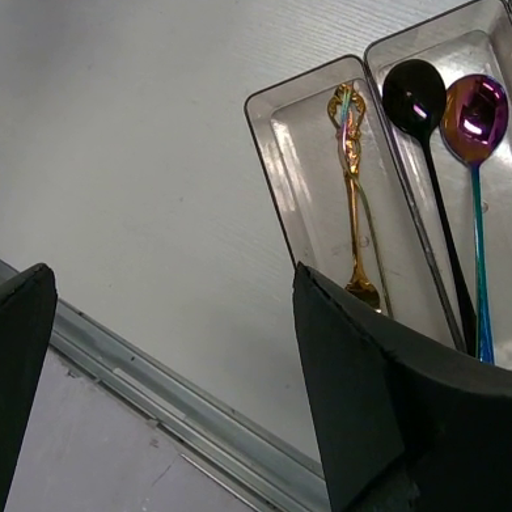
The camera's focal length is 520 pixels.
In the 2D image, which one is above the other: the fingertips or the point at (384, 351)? The fingertips appear above the point at (384, 351) in the 2D image.
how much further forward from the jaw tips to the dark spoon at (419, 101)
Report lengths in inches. The axial distance from the jaws to the dark spoon at (419, 101) is 7.5 inches.
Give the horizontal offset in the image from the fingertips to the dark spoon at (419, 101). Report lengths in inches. The side-to-side move that centers the gripper on the dark spoon at (419, 101) is 6.0 inches right.
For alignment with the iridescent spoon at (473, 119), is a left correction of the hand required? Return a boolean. False
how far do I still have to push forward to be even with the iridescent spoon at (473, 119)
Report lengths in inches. Along the tool axis, the iridescent spoon at (473, 119) sits beyond the tool tip by 6.7 inches.
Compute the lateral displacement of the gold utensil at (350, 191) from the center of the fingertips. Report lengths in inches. The off-center distance of the gold utensil at (350, 191) from the gripper centerline is 4.6 inches right.
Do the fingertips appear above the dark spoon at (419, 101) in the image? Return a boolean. False.
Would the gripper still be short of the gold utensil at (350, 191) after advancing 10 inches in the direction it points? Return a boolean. False
